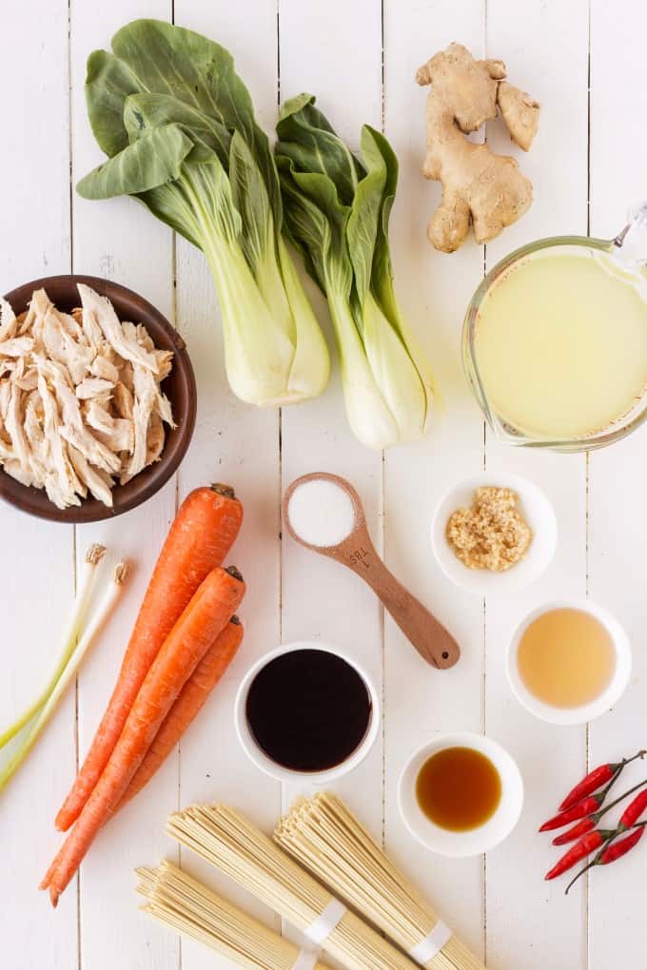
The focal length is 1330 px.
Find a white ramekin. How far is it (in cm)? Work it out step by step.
Location: (259, 750)
Endpoints: (234, 710), (380, 729)
Size in the image = √((380 − 234)² + (729 − 710)²) = 147 px
True size ≈ 7.6 cm
Distance = focal length × true size ÷ size in the image = 1330 × 7.6 ÷ 147 = 68.8 cm
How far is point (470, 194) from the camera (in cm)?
68.2
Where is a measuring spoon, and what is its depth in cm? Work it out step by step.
Location: (380, 578)
Endpoints: (298, 479), (451, 666)
Size in the image = √((451 − 298)² + (666 − 479)²) = 242 px
True size ≈ 12.8 cm
Distance = focal length × true size ÷ size in the image = 1330 × 12.8 ÷ 242 = 70.3 cm
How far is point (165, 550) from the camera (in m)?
0.702
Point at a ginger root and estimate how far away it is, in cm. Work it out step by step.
Location: (466, 160)
Endpoints: (464, 48), (479, 242)
Size in the image = √((479 − 464)² + (242 − 48)²) = 195 px
True size ≈ 10.0 cm
Distance = focal length × true size ÷ size in the image = 1330 × 10.0 ÷ 195 = 68.2 cm
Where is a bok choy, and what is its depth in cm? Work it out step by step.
Location: (207, 194)
Endpoints: (127, 26), (303, 397)
Size in the image = √((303 − 127)² + (397 − 26)²) = 411 px
True size ≈ 21.0 cm
Distance = focal length × true size ÷ size in the image = 1330 × 21.0 ÷ 411 = 68.0 cm
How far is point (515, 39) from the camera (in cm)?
71.4
